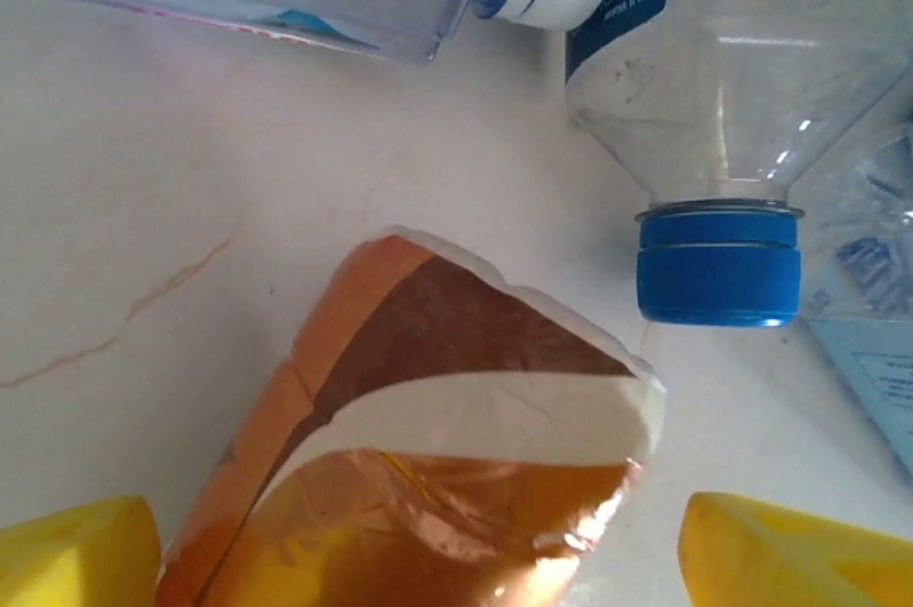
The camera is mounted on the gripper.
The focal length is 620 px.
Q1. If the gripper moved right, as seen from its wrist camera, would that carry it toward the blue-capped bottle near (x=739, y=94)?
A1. yes

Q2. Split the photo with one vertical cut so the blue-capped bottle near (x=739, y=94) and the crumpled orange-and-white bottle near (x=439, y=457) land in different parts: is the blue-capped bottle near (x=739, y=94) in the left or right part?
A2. right

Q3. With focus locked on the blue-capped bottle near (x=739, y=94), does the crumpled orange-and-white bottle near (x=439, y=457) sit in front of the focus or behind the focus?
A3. in front of the focus

